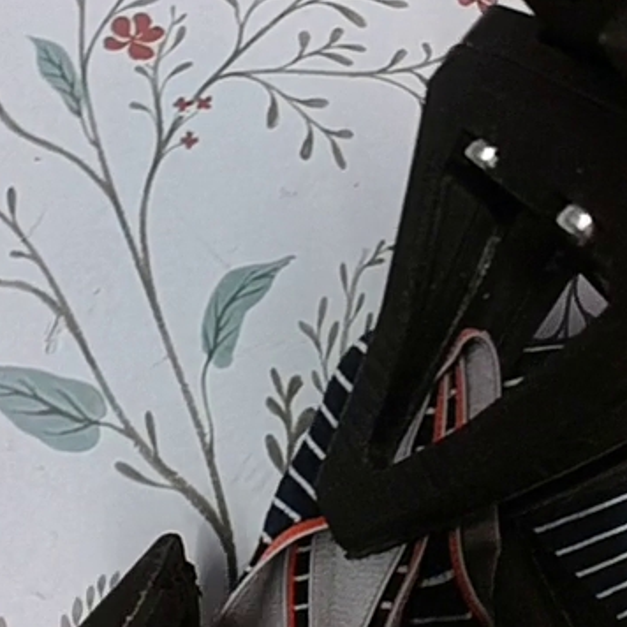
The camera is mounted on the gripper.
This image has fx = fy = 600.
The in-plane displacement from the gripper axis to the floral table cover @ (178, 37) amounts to 0.042 metres to the left and 0.076 metres up.
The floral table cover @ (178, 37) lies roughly 0.127 metres from the fingertips.
